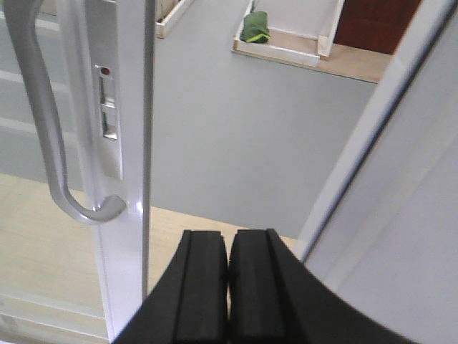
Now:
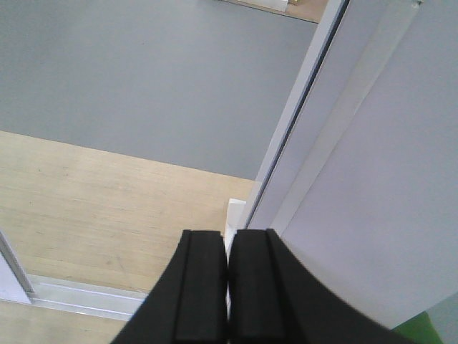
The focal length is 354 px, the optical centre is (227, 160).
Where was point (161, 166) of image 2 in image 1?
[191, 219]
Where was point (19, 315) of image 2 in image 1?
out of view
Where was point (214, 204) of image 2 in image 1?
hidden
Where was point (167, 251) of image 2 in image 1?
hidden
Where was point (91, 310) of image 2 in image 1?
out of view
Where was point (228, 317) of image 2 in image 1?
on the gripper
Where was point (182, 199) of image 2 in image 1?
hidden
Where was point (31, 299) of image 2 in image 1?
out of view
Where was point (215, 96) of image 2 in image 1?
[247, 149]
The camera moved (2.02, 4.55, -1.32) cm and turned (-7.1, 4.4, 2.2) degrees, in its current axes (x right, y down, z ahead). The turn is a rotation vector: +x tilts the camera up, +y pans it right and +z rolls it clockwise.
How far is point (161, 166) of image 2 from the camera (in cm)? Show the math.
Match in image 1: (191, 219)
Lens distortion: small
Without the rotation = (191, 219) rotated by (7.1, -4.4, -2.2) degrees = (165, 177)
Disparity in y = 177 − 166 = 11 px
Pixels from centre = 177 − 160 = 17 px
Depth = (focal length × move down − pixels from centre × move ahead) / disparity = (354 × 4.55 − 17 × (-1.32)) / 11 = (1610.7 − (-22.44)) / 11 = 1633.14 / 11 = 148.5 cm
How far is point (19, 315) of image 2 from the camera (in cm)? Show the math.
Match in image 1: out of view, so can't triangulate
Depth ≈ 100.7 cm
